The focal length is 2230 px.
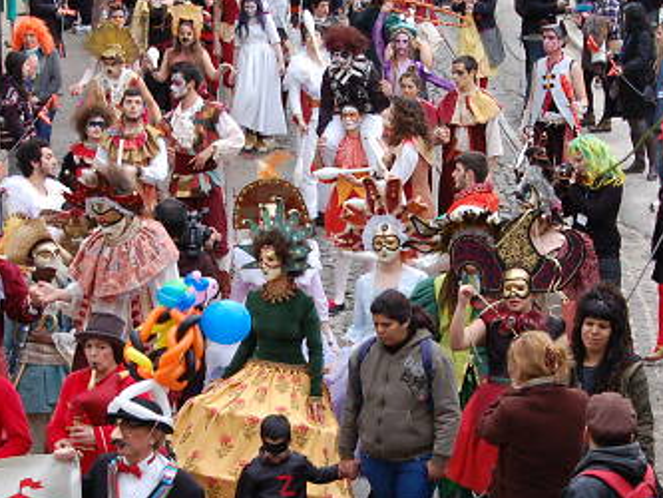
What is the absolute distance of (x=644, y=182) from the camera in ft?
72.8

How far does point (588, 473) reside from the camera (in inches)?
335

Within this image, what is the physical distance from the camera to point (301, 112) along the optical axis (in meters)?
21.2

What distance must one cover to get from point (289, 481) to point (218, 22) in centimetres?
1549

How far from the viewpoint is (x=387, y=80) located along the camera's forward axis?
74.1 ft

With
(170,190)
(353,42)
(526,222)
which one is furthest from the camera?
(353,42)

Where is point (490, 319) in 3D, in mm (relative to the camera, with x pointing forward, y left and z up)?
(11453, -817, -363)

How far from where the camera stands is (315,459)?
1174 centimetres

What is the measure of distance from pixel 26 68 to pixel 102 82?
7.48 feet

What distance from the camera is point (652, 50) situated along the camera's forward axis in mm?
22179

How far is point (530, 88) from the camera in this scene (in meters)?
21.5

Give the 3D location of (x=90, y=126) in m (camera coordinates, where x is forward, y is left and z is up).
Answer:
(16.35, 1.76, 0.90)

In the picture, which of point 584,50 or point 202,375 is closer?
point 202,375

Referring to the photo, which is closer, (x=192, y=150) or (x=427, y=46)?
(x=192, y=150)

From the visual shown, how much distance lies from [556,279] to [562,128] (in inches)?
244

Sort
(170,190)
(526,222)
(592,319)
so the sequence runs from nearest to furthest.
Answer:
(592,319) → (526,222) → (170,190)

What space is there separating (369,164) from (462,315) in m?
5.63

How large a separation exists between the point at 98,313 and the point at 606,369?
2.83m

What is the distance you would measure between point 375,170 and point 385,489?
6125 mm

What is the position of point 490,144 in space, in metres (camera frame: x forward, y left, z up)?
(19.39, -1.38, 0.91)

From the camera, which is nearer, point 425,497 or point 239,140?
point 425,497

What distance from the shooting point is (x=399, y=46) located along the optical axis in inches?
835

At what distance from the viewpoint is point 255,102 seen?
2332 cm
